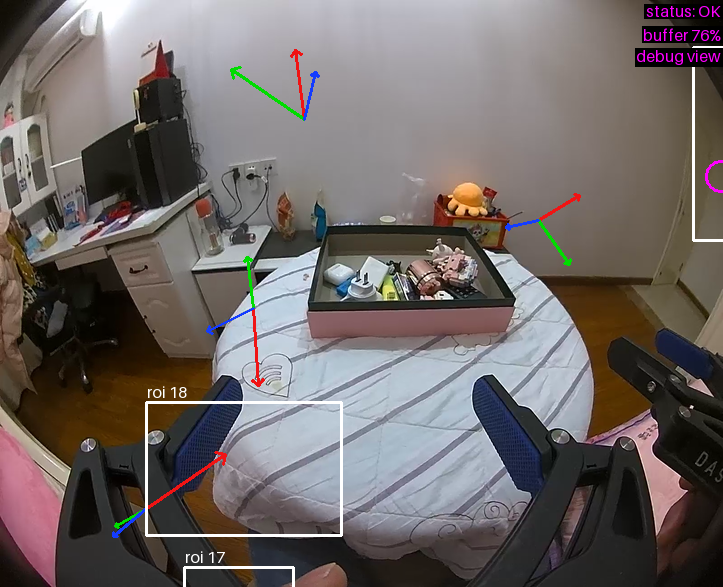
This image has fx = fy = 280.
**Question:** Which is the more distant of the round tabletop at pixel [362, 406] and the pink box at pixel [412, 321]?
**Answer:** pink box

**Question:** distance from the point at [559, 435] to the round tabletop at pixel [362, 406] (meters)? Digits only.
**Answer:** 0.243

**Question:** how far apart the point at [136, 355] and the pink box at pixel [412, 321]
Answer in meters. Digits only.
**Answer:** 1.634

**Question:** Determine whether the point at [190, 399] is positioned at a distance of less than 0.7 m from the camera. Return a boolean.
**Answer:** False

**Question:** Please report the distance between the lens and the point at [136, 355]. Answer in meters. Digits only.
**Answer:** 1.227

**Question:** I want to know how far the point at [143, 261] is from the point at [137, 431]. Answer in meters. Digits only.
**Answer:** 0.770

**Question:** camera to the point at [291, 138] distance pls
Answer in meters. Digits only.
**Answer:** 1.116

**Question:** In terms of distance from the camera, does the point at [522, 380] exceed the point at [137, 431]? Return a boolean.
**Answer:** False

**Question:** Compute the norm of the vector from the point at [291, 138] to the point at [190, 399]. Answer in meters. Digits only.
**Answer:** 1.287

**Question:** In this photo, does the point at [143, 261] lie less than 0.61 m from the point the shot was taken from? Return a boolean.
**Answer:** False

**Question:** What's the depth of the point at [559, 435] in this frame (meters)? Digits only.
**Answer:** 0.061

